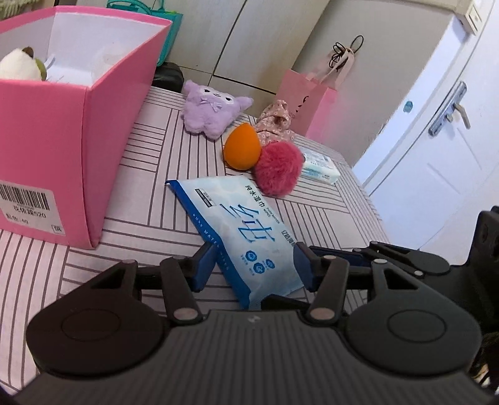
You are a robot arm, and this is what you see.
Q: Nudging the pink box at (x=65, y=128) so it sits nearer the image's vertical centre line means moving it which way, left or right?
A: Right.
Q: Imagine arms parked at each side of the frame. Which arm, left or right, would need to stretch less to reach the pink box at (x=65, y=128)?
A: Left.
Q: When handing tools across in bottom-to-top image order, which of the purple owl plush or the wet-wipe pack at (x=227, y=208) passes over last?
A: The purple owl plush.
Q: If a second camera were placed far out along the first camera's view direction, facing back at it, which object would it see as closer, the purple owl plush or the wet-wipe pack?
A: The purple owl plush.
